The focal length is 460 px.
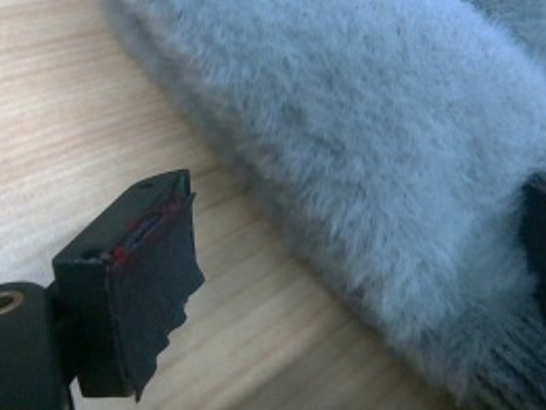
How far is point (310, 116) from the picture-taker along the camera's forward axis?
0.294 ft

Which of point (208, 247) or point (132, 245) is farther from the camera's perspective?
point (208, 247)

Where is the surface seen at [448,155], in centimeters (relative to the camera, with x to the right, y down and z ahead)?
(3.6, -1.0, 8.9)

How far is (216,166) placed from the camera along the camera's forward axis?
127 millimetres

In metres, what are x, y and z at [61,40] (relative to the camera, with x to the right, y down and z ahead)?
(-0.063, -0.049, 0.139)

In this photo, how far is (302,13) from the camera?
0.300 feet

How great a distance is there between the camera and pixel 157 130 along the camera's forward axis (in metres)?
0.131

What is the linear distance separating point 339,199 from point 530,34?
0.075 m

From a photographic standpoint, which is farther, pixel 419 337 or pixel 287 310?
pixel 287 310

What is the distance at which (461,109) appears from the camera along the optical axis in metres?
0.091

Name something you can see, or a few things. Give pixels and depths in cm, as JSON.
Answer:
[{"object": "garment", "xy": [371, 124], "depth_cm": 8.9}]

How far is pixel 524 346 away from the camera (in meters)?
0.085

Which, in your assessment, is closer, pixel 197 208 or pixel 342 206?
pixel 342 206

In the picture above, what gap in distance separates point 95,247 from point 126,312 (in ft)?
0.034

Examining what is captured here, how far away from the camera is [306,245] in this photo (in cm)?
11.1

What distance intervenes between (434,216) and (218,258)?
55mm

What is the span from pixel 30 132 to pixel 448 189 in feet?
0.348

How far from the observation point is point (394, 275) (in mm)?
90
